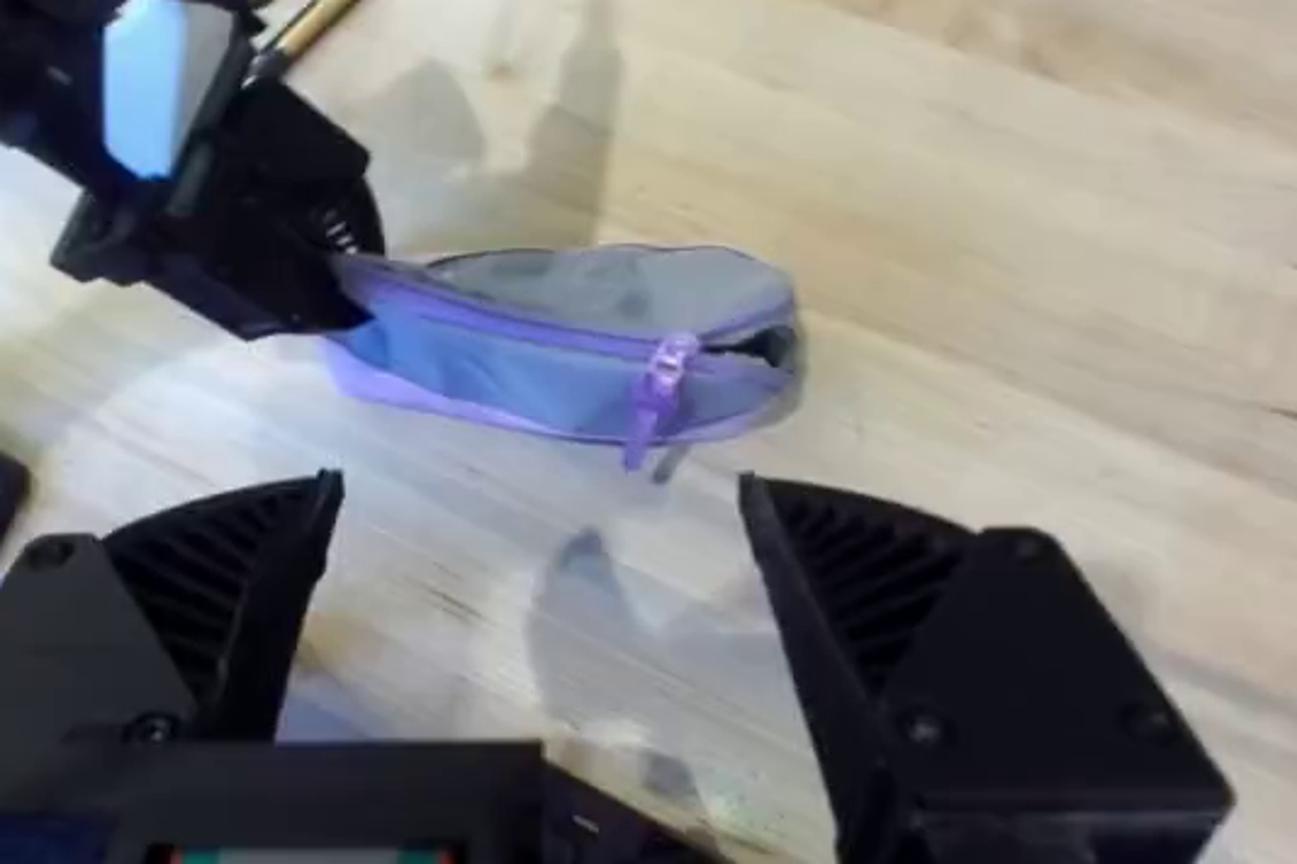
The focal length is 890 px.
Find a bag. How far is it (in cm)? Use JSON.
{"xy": [546, 332], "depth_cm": 34.4}
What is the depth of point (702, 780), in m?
0.401
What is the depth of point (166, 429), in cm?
47.2
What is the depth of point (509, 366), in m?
0.355
